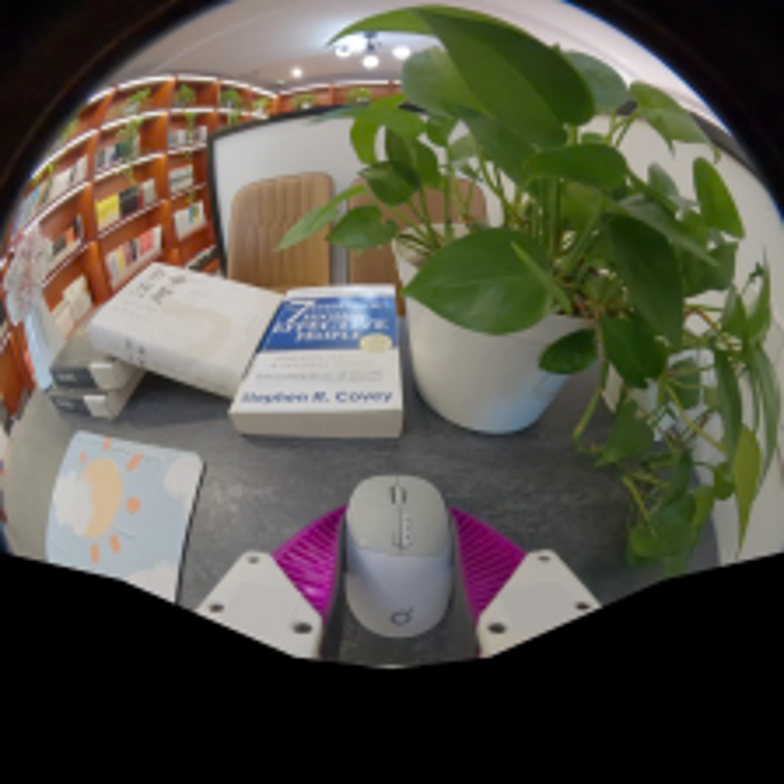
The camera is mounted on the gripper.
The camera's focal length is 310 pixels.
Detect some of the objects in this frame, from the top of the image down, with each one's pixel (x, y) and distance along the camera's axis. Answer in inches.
wooden chair: [260, 211], 35.7 in
wooden chair: [379, 264], 30.5 in
white book: [197, 330], 9.9 in
white book: [327, 362], 10.3 in

